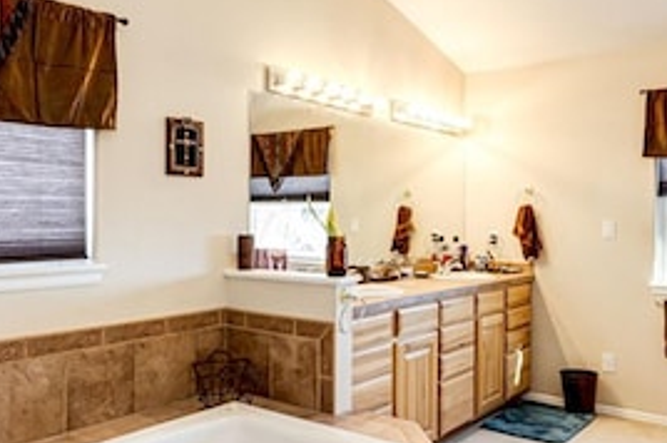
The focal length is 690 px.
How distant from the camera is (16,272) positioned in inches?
92.4

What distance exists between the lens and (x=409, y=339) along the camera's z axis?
331 cm

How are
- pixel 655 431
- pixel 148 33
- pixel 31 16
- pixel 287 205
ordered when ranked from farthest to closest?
pixel 655 431 > pixel 287 205 > pixel 148 33 > pixel 31 16

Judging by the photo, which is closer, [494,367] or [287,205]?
[287,205]

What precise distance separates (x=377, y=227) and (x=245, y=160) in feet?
3.78

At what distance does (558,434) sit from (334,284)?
1967 millimetres

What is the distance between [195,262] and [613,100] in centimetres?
284

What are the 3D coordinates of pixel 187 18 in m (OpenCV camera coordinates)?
(-0.61, -0.85, 2.92)

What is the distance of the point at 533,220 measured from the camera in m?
4.56

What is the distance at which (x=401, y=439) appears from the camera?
2.47m

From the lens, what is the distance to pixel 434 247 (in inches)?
180

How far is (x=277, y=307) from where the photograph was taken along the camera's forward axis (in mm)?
2943

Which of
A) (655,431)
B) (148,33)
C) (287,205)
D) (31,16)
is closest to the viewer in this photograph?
(31,16)

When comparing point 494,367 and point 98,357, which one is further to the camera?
point 494,367

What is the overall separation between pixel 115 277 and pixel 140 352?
31 cm

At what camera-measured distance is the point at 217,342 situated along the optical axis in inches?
120

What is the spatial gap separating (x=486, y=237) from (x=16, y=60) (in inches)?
132

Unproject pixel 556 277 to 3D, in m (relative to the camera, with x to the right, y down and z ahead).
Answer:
(1.47, 0.37, 4.51)

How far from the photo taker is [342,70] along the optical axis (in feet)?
12.4

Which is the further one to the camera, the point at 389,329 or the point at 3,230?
the point at 389,329

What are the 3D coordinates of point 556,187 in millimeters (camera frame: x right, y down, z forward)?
(1466, -217, 4506)

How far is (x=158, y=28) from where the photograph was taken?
2804 mm

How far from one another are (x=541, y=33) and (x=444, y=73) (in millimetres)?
729
